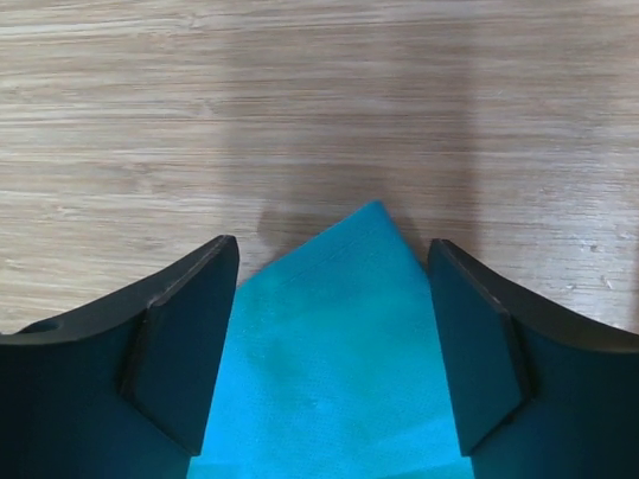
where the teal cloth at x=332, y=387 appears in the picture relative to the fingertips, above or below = below
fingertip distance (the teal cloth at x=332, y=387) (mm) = 55
